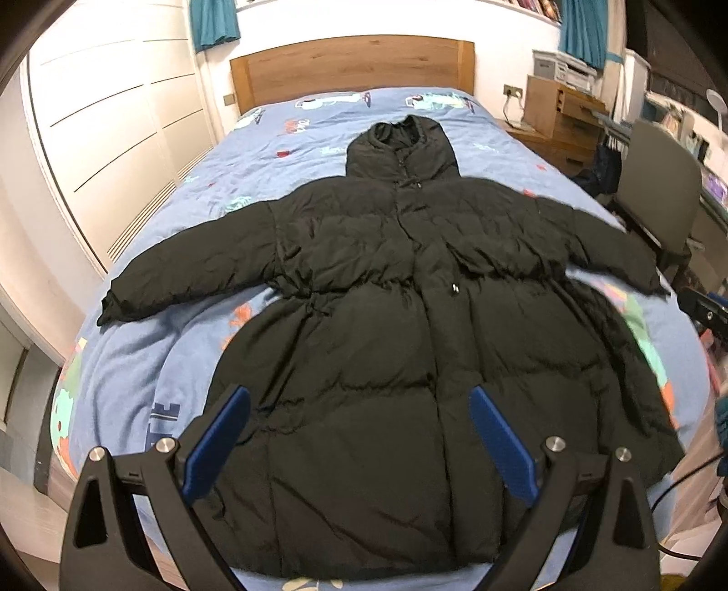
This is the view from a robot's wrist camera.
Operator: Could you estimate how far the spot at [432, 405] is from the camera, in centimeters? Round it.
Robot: 23 centimeters
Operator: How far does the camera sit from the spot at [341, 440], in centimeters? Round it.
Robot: 22 centimeters
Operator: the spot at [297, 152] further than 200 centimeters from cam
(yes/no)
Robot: no
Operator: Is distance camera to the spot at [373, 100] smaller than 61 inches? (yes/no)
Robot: yes
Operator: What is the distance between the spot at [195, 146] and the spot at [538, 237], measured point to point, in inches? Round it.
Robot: 73 inches
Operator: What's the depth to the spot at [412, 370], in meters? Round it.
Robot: 0.25 meters
